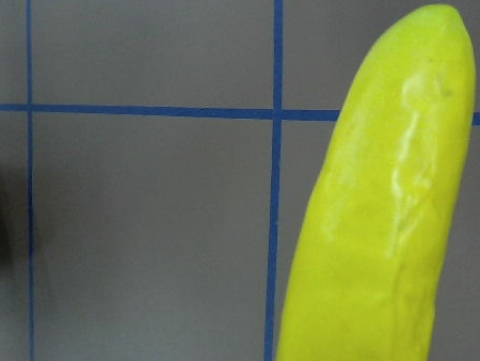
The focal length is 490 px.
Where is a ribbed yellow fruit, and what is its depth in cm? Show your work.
Position in the image: (357, 322)
Edges: (308, 210), (447, 235)
Span in pixels = √((447 − 308)² + (235 − 210)²) = 141 px
True span ≈ 3.8 cm
Depth = focal length × true span / span in pixels = 490 × 3.8 / 141 = 13.2 cm
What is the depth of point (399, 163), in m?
0.127
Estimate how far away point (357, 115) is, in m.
0.139
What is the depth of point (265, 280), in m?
0.491
